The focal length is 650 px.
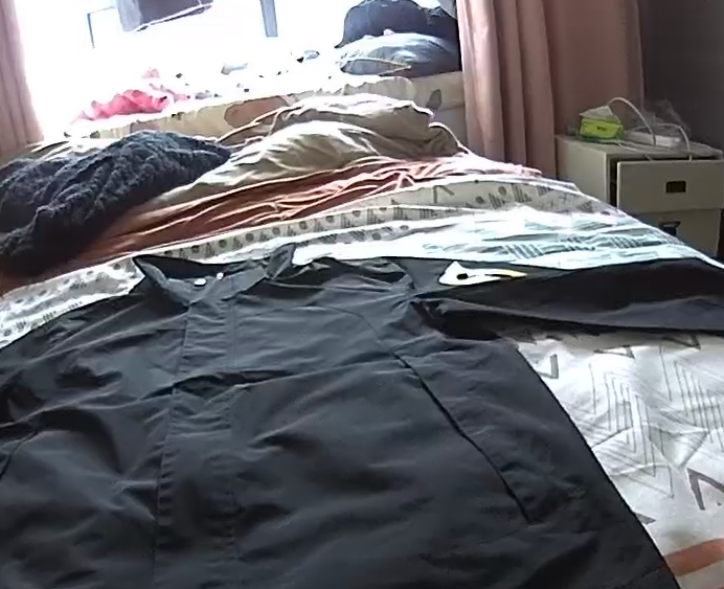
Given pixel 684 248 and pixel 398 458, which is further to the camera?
pixel 684 248

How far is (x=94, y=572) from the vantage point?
0.35 metres

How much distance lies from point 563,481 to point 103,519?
0.997 feet

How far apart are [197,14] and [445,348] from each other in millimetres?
2000

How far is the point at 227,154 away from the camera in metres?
1.43

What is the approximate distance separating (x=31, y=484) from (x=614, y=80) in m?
1.93

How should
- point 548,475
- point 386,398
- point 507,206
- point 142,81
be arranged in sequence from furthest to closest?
point 142,81 > point 507,206 > point 386,398 > point 548,475

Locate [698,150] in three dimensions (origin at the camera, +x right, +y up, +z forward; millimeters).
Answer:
(920, 439, 1597)

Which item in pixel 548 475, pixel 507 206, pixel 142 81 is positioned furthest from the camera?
pixel 142 81

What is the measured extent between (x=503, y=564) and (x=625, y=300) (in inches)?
15.75

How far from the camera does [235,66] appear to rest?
2.23m

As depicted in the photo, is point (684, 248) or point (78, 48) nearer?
point (684, 248)

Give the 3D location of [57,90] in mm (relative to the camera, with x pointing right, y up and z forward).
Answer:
(-930, 682, 1809)

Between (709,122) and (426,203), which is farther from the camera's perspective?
(709,122)

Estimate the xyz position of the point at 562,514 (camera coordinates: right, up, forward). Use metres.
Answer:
(0.121, -0.127, 0.357)

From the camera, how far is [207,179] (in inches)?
48.88

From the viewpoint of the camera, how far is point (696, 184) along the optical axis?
5.229ft

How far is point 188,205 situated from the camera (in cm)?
116.0

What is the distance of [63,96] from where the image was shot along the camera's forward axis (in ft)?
6.11

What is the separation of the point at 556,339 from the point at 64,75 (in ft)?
6.34

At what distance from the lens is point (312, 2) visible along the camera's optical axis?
2.56m

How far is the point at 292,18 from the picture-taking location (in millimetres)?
2571

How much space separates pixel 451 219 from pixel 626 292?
394 millimetres
